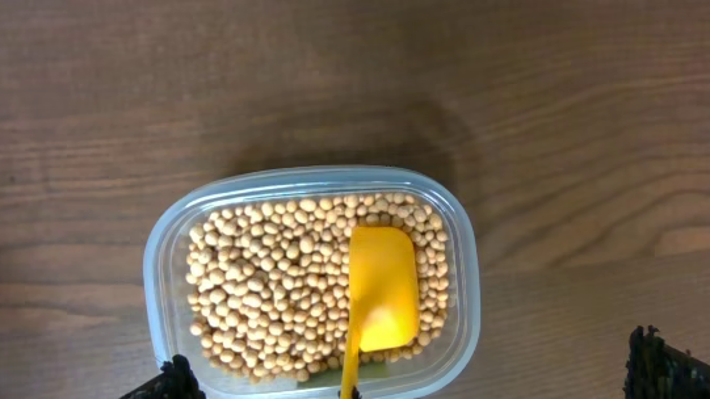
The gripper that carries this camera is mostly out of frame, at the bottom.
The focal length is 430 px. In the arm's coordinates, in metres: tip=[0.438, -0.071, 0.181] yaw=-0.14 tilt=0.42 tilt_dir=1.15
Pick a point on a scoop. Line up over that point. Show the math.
Scoop: at (383, 326)
Going straight down, the gripper lands at: (370, 300)
Gap right in the picture ≈ 0.006 m
Gap up in the picture ≈ -0.013 m
Picture right, in the arm's axes = (cos(yaw), sin(yaw)) = (cos(-0.14), sin(-0.14)) = (0.990, -0.140)
Picture up, in the arm's axes = (-sin(yaw), cos(yaw)) = (0.140, 0.990)
Move = gap right × picture right + gap up × picture up = 0.006 × (0.990, -0.140) + (-0.013) × (0.140, 0.990) = (0.004, -0.014) m
Goal = tip + move = (0.438, -0.071) + (0.004, -0.014) = (0.442, -0.085) m
Distance to move = √(0.004² + (-0.014)²) = 0.015 m
Lined up before the move (within 0.02 m)? 0.015 < 0.02, so yes
